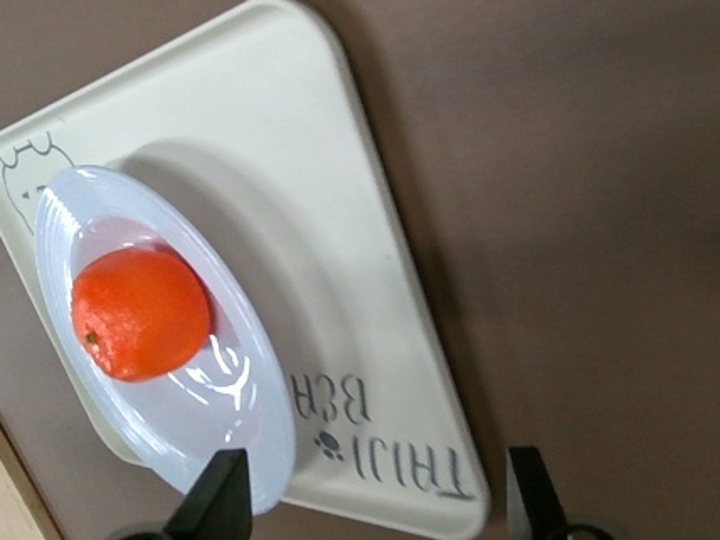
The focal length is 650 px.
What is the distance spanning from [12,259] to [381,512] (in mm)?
352

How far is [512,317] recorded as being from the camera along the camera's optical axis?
0.261 m

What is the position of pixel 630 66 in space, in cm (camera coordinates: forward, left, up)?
(19.1, -8.3, 6.3)

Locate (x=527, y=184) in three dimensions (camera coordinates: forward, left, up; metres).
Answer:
(0.231, -0.061, 0.031)

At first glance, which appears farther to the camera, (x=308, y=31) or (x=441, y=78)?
(x=308, y=31)

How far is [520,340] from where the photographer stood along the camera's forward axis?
0.863ft

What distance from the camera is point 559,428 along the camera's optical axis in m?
0.269

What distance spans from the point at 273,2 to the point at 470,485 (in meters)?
0.233

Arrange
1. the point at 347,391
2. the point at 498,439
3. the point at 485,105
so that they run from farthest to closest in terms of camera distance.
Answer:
the point at 347,391 > the point at 498,439 > the point at 485,105

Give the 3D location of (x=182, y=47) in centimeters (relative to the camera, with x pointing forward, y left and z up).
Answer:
(30.4, 8.2, 10.3)

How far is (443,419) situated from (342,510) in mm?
108

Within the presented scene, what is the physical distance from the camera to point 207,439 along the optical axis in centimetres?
46.1

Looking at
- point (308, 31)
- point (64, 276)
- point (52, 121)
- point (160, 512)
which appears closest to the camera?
point (308, 31)

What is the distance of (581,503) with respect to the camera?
0.278 m

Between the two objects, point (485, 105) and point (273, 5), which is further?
point (273, 5)

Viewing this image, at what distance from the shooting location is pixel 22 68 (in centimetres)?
42.6

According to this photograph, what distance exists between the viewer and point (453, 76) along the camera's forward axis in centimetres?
23.2

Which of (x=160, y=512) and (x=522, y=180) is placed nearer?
(x=522, y=180)

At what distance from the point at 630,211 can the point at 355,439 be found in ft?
0.678

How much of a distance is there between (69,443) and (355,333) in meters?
0.465

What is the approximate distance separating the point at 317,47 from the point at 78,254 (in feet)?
0.811

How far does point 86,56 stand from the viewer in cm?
37.6

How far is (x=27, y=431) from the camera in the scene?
73.9cm
